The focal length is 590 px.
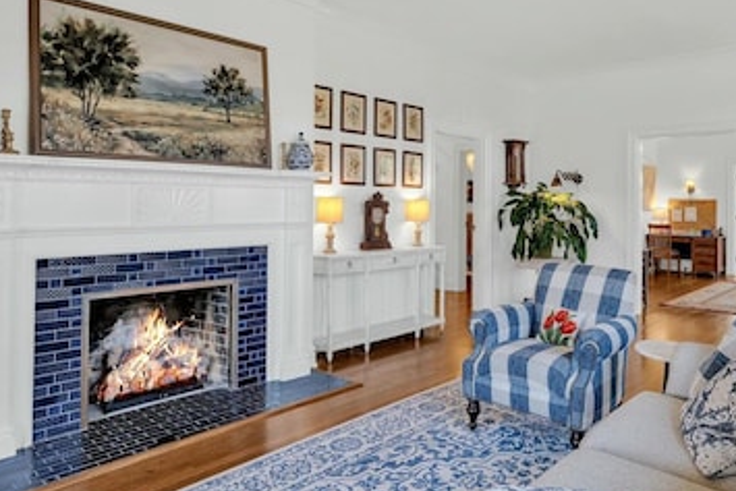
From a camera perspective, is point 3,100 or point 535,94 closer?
point 3,100

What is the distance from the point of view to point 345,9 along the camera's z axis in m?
4.62

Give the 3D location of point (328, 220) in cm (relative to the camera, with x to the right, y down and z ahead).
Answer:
(-28, -21, 469)

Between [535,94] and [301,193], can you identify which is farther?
[535,94]

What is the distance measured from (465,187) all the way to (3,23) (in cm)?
696

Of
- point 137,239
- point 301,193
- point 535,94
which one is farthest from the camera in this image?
point 535,94

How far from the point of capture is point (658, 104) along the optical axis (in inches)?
226

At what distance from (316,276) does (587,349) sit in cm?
241

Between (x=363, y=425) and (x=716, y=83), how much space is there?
15.4 ft

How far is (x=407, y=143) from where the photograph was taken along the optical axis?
5484mm

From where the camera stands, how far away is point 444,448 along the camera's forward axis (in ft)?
10.1

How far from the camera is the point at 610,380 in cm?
296

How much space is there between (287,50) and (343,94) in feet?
2.90

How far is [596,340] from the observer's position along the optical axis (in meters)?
2.82

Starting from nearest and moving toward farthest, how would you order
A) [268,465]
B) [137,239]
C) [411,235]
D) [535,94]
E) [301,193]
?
[268,465] < [137,239] < [301,193] < [411,235] < [535,94]

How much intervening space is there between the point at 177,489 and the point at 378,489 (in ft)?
2.88

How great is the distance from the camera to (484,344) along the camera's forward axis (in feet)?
10.7

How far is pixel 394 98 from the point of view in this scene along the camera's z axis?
5.36 metres

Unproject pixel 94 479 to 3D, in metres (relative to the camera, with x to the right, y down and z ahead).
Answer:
(-1.20, 1.04, 2.94)

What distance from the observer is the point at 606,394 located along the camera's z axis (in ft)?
9.66

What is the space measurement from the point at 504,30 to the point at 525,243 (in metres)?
2.40

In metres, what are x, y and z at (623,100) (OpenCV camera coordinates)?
(2.80, -1.59, 6.01)
